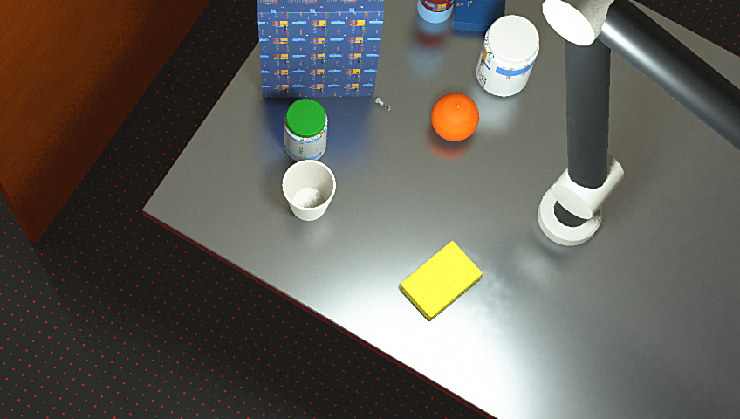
Query: Taking 2.9 meters as the threshold, is the sponge located at [440, 281] beyond it from the camera?
[1] Yes
[2] No
Result: [2]
Query: How far apart are the spot at [250, 10] and the jar located at [305, 130] in real space, point to point?
[1] 0.7 meters
[2] 0.4 meters
[3] 1.1 meters
Result: [3]
Query: How far into the scene is the jar located at [305, 130], counting from the camera?
[1] 5.8 meters
[2] 2.2 meters
[3] 9.4 meters
[4] 3.6 meters
Result: [2]
Query: Give the 3D distance separating the box located at [319, 47] and the spot at [413, 318].
[1] 0.5 meters
[2] 0.9 meters
Result: [1]
Query: Can you see whether the spot at [307, 92] or the spot at [66, 128] is farther from the camera?
[1] the spot at [307, 92]
[2] the spot at [66, 128]
Result: [2]
Query: What's the camera depth reading for the cup located at [309, 188]?
[1] 0.4 meters
[2] 1.2 meters
[3] 0.7 meters
[4] 2.3 meters
Result: [4]
